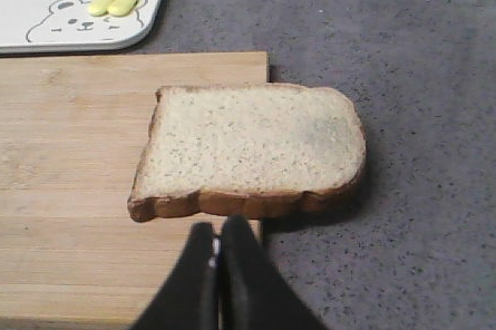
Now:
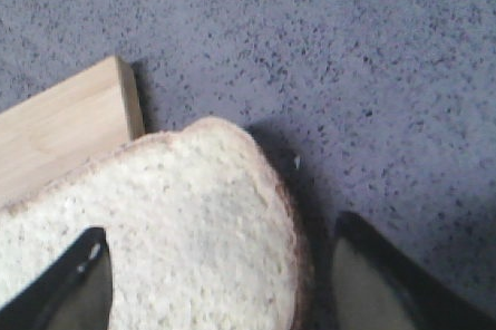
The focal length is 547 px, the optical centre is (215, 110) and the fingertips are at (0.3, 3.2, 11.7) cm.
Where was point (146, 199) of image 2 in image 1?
[279, 109]
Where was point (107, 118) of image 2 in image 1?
[253, 77]
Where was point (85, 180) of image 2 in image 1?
[242, 90]
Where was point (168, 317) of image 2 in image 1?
[279, 158]
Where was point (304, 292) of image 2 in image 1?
[361, 172]
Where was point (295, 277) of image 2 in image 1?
[359, 162]
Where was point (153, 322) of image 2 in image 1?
[269, 157]
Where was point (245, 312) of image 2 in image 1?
[325, 168]
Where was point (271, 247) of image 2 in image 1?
[349, 148]
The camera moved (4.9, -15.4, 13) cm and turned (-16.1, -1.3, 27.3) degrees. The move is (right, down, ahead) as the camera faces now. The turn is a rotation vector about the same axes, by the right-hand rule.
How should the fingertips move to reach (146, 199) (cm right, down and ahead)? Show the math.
In image 1: (279, 109)
Lens distortion: small
Without the rotation = (279, 109) rotated by (16.1, 1.3, -27.3) degrees = (249, -78)
Parallax in y = -78 − 199 = -277 px
Pixels from centre = -78 − 110 = -188 px
Depth = (focal length × move down − pixels from centre × move ahead) ÷ parallax = (547 × (-15.4) − (-188) × 13) ÷ (-277) = (-8423.8 − (-2444)) ÷ (-277) = -5979.8 ÷ (-277) = 21.6 cm
Right of the camera = (x − centre x) × depth ÷ focal length = (146 − 215) × 21.6 ÷ 547 = -2.7 cm
Down from the camera = (y − centre y) × depth ÷ focal length = (199 − 110) × 21.6 ÷ 547 = 3.5 cm
Offset = (right, down, depth) − fingertips = (-2.7, 3.5, 21.6) − (0.3, 3.2, 11.7) = (-3.0, 0.3, 9.9) cm
Between the fingers? no
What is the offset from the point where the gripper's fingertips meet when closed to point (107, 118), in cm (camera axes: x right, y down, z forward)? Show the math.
In image 1: (253, 77)
Lens distortion: small
Without the rotation = (253, 77) rotated by (16.1, 1.3, -27.3) degrees = (210, -97)
Parallax in y = -97 − 118 = -215 px
Pixels from centre = -97 − 110 = -207 px
Depth = (focal length × move down − pixels from centre × move ahead) ÷ parallax = (547 × (-15.4) − (-207) × 13) ÷ (-215) = (-8423.8 − (-2691)) ÷ (-215) = -5732.8 ÷ (-215) = 26.7 cm
Right of the camera = (x − centre x) × depth ÷ focal length = (107 − 215) × 26.7 ÷ 547 = -5.3 cm
Down from the camera = (y − centre y) × depth ÷ focal length = (118 − 110) × 26.7 ÷ 547 = 0.4 cm
Offset = (right, down, depth) − fingertips = (-5.3, 0.4, 26.7) − (0.3, 3.2, 11.7) = (-5.6, -2.8, 15.0) cm
Between the fingers? no
